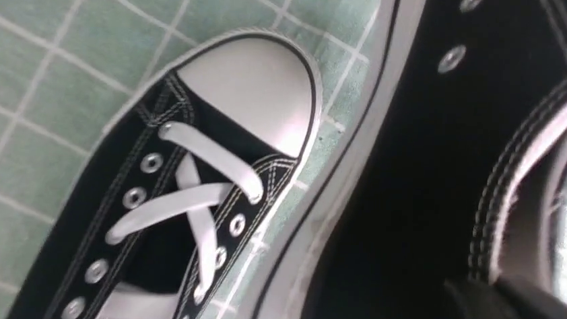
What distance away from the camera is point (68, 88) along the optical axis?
0.308m

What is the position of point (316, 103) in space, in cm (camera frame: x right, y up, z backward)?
(1.6, 2.7, -30.3)

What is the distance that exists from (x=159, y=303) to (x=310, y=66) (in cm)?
13.2

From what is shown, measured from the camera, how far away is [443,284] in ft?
0.402

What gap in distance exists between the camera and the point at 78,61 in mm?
310

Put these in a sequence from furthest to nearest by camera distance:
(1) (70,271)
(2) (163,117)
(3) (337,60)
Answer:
1. (3) (337,60)
2. (2) (163,117)
3. (1) (70,271)

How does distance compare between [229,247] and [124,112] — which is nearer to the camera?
[229,247]

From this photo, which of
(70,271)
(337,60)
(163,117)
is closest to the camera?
(70,271)

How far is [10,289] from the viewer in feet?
0.977

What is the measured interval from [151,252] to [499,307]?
171mm

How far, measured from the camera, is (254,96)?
0.285m

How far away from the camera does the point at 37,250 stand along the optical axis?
0.302 metres

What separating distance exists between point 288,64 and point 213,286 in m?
0.109

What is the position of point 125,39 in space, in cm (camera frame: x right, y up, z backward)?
(-8.3, 6.3, -31.6)

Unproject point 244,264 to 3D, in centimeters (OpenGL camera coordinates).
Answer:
(-2.1, -5.7, -33.0)

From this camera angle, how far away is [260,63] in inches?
11.31

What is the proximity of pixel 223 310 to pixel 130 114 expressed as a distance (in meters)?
0.119

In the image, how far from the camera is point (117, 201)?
0.262 m

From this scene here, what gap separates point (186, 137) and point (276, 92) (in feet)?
0.159

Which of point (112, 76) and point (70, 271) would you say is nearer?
point (70, 271)

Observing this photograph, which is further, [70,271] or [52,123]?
[52,123]

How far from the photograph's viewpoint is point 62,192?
307mm
